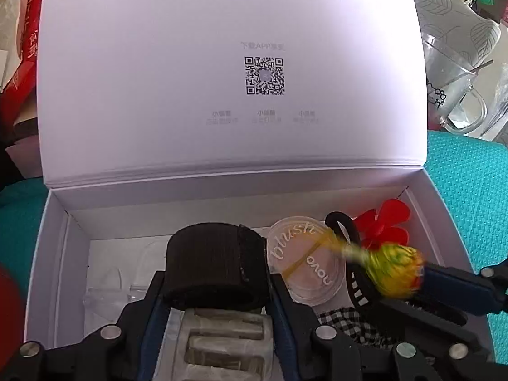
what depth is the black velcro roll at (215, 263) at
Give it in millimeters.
94
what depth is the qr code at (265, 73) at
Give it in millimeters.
115
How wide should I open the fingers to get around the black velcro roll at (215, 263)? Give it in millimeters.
38
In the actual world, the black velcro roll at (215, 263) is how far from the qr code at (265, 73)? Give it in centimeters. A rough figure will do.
9
